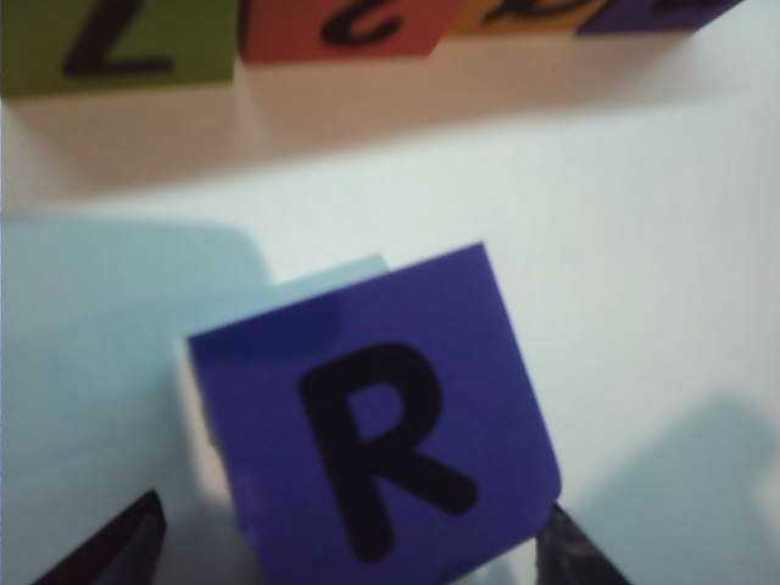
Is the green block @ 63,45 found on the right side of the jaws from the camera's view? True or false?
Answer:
false
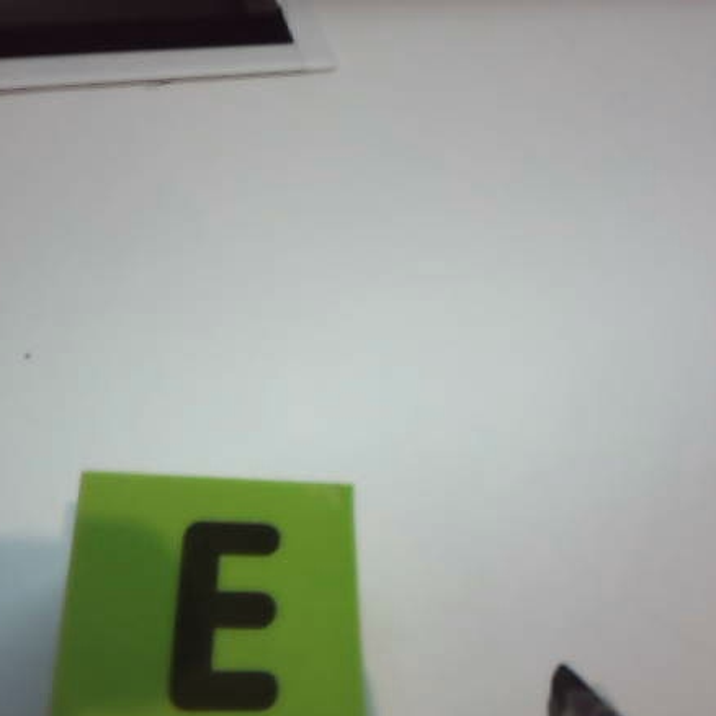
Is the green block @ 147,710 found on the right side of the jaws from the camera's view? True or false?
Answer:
false
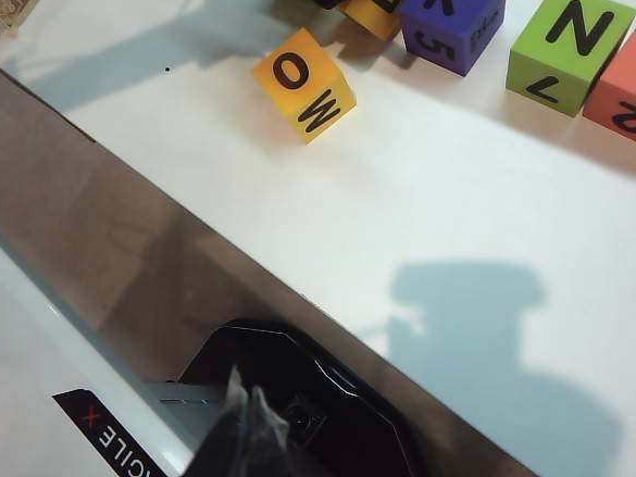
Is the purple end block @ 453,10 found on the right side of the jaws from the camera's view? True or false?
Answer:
true
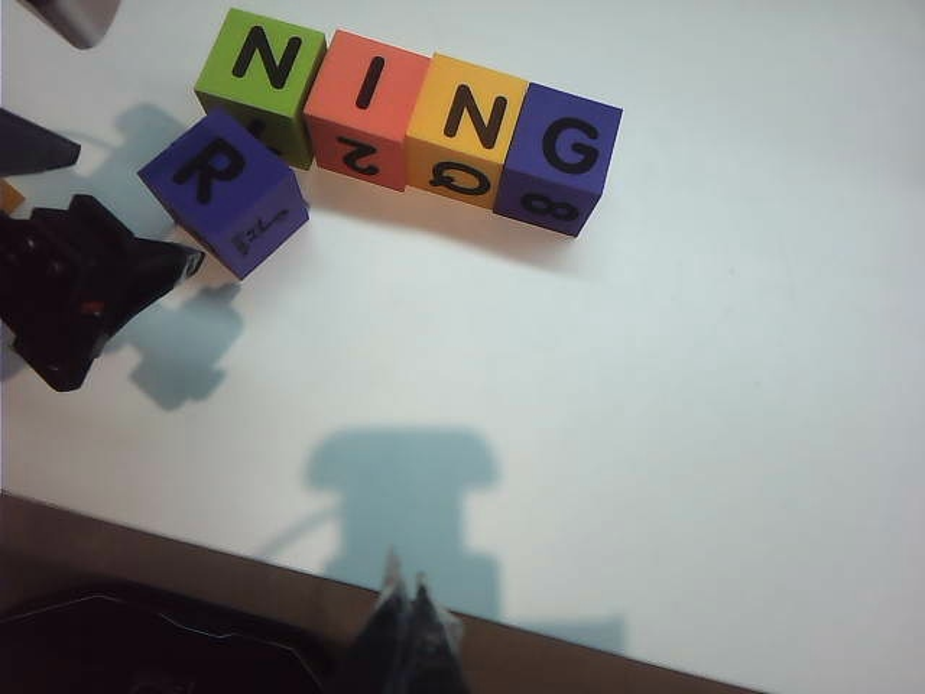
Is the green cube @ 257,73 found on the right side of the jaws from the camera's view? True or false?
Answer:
false
